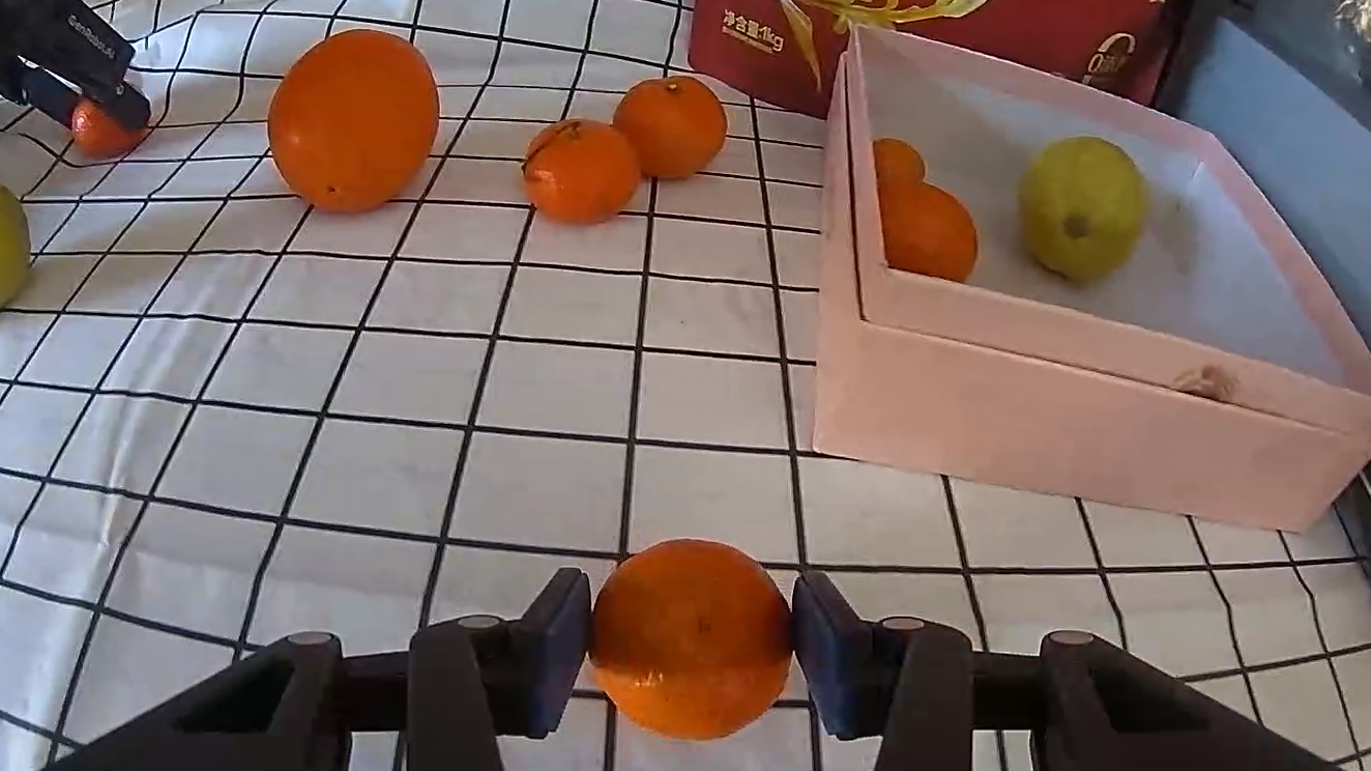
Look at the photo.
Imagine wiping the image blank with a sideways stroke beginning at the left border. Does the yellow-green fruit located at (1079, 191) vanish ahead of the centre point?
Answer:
no
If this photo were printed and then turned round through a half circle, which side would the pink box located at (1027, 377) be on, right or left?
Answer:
left
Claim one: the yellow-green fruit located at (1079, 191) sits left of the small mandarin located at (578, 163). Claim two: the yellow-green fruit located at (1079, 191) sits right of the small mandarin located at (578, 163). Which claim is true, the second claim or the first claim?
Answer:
the second claim
